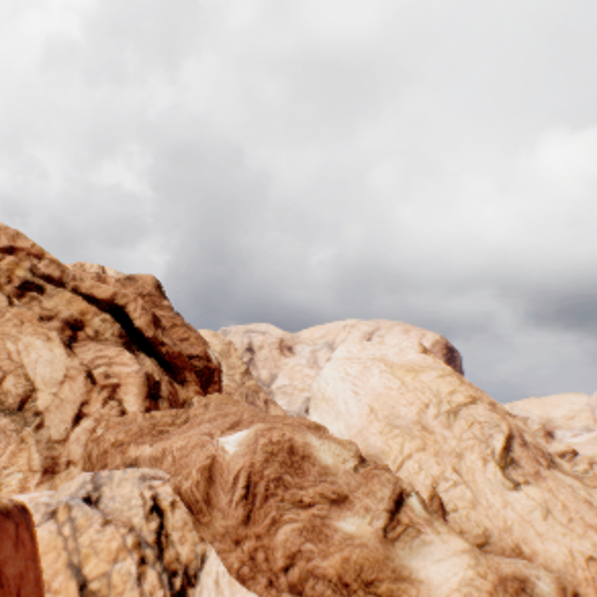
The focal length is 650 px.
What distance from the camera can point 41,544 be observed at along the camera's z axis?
86.1ft

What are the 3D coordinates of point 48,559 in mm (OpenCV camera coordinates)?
(-10662, 11132, 25943)

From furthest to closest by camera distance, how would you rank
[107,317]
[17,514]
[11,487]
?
[107,317] → [11,487] → [17,514]

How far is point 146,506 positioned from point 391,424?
16.2 m

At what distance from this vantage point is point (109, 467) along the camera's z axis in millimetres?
34575

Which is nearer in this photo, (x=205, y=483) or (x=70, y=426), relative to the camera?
(x=205, y=483)

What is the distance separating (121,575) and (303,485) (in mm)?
8991

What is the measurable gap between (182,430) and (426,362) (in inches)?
686

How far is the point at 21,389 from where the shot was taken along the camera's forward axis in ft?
121

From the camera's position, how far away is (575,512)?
36194 millimetres

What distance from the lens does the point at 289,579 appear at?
2762 cm

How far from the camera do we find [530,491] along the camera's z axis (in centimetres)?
3576

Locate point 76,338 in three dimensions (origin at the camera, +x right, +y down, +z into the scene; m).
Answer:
(-15.76, 2.97, 44.05)

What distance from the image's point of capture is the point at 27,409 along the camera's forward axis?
3640 centimetres

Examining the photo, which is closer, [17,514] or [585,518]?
[17,514]

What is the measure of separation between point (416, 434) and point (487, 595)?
1105 cm

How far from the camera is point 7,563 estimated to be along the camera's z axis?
30.8 ft

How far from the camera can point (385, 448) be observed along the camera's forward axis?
38.0 metres

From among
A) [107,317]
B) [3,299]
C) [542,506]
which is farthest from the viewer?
[107,317]

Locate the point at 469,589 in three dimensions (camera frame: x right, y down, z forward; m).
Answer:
(6.77, 12.11, 27.68)

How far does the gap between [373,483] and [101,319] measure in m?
25.2

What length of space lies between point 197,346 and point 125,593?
103 ft

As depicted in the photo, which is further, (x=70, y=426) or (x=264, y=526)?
(x=70, y=426)
